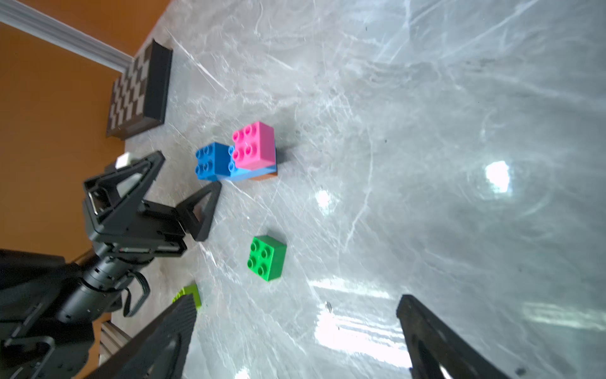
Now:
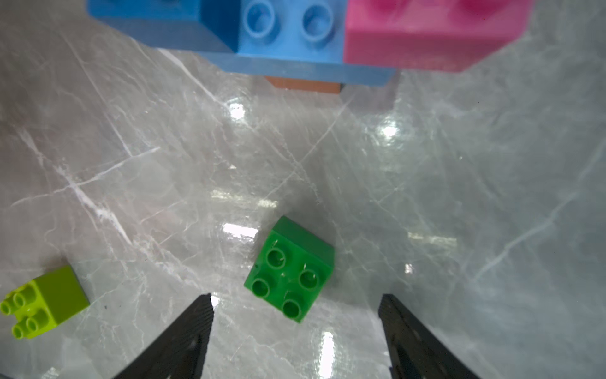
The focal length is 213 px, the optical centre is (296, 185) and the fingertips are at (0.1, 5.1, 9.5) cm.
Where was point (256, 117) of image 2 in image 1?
[253, 194]
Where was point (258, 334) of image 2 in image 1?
[264, 307]
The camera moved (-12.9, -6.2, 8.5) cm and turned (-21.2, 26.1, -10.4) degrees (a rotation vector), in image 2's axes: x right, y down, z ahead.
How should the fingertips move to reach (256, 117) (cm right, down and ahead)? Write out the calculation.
Same point in image 1: (253, 194)
Lens distortion: small
With the camera's turn undone = (253, 194) rotated by (21.2, -26.1, 10.4) degrees = (131, 81)
Shift in x = 131 - 256 = -125 px
Pixels from centre = 131 - 296 = -165 px
Depth = (focal length * move right - pixels from centre * move ahead) / shift = (213 * (-12.9) - (-165) * 8.5) / (-125) = (-2747.7 - (-1402.5)) / (-125) = -1345.2 / (-125) = 10.8 cm
Right of the camera: about -2.0 cm
Down from the camera: about -3.2 cm
Offset = (right, down, depth) - fingertips = (-2.0, -3.2, 10.8) - (0.1, 5.1, 9.5) = (-2.1, -8.3, 1.3) cm
Would the fingertips close on that exact spot? no
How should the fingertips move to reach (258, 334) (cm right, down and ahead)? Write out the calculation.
Same point in image 1: (264, 307)
Lens distortion: small
With the camera's turn undone = (264, 307) rotated by (21.2, -26.1, 10.4) degrees = (144, 213)
Shift in y = 213 - 334 = -121 px
Pixels from centre = 213 - 185 = 28 px
Depth = (focal length * move down - pixels from centre * move ahead) / shift = (213 * (-6.2) - 28 * 8.5) / (-121) = (-1320.6 - 238) / (-121) = -1558.6 / (-121) = 12.9 cm
Right of the camera: about -2.3 cm
Down from the camera: about 8.5 cm
Offset = (right, down, depth) - fingertips = (-2.3, 8.5, 12.9) - (0.1, 5.1, 9.5) = (-2.4, 3.4, 3.4) cm
Would the fingertips close on that exact spot? no
